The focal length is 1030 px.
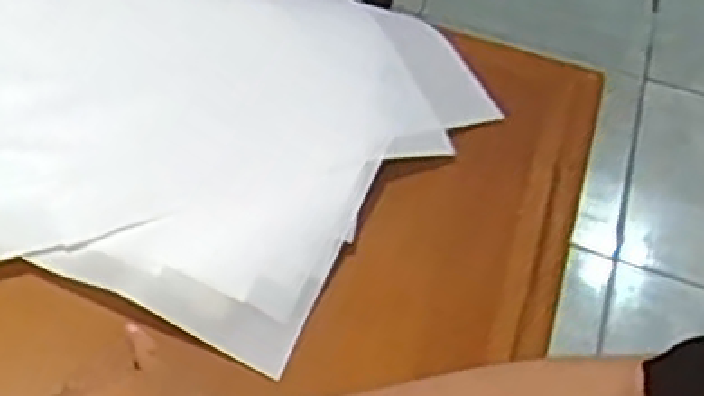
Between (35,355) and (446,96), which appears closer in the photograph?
(35,355)

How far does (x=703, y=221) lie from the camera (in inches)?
66.11

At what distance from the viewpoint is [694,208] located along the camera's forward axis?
1690mm

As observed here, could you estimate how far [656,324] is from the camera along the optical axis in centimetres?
158.3

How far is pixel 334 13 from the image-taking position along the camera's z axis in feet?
2.646

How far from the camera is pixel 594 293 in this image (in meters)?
1.578

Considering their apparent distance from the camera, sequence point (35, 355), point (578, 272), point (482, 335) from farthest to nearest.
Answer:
point (578, 272) → point (482, 335) → point (35, 355)

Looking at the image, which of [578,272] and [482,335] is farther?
[578,272]

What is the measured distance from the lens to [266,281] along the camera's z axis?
663mm

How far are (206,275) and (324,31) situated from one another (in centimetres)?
23.7

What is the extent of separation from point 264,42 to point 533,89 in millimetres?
200

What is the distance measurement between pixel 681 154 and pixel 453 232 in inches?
43.57

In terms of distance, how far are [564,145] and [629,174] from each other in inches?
38.42

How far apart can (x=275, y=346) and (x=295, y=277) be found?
47 mm

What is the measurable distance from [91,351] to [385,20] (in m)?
0.356

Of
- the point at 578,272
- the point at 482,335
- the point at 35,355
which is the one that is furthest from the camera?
the point at 578,272

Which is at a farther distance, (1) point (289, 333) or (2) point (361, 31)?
(2) point (361, 31)

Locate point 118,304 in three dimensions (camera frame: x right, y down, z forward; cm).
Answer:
(-14.6, 6.7, 63.6)

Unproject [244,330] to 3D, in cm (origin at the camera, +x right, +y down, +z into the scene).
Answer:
(-6.8, 8.3, 65.3)

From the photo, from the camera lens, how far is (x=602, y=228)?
1626mm

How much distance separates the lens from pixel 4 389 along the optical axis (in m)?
0.618

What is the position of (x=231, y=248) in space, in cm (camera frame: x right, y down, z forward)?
(-7.8, 3.3, 67.1)

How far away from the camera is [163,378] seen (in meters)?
0.599
